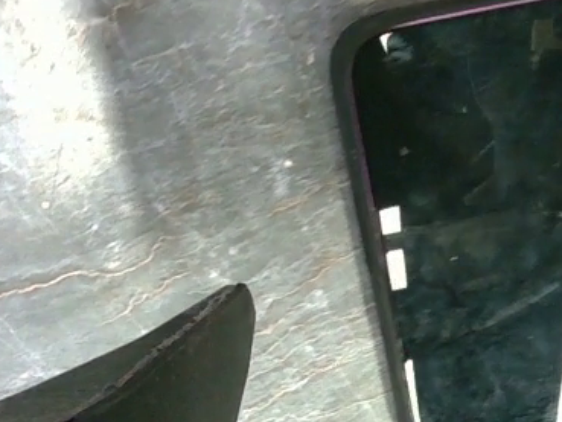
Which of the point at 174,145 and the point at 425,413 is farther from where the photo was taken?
the point at 425,413

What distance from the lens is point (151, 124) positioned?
6.60 inches

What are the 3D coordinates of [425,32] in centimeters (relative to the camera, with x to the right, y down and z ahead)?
(3.4, -4.2, 15.3)

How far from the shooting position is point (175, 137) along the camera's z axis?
0.556 ft

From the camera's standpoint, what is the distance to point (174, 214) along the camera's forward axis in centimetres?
17.7

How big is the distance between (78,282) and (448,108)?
10.4 centimetres

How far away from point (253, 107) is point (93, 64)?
36mm

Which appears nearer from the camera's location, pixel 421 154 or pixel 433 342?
pixel 421 154

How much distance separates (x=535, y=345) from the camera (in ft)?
0.64

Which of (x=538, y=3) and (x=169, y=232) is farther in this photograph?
(x=169, y=232)

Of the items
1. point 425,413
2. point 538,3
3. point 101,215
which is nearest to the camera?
point 538,3

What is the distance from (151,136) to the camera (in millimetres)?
169

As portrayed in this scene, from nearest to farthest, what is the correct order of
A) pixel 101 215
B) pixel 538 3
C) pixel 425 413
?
pixel 538 3, pixel 101 215, pixel 425 413

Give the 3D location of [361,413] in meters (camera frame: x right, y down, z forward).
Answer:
(0.026, 0.065, 0.211)

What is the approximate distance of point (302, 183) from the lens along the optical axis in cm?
17.7

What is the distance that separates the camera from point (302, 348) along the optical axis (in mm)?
198

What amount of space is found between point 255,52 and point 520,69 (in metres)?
0.07

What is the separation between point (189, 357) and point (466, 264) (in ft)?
0.31

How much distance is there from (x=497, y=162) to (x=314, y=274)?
0.06 meters

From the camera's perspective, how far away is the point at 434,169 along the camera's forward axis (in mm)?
166

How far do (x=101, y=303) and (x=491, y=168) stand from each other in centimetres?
10.8

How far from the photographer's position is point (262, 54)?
163 millimetres

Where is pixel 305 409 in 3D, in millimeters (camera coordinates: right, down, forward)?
(8, 62, 207)
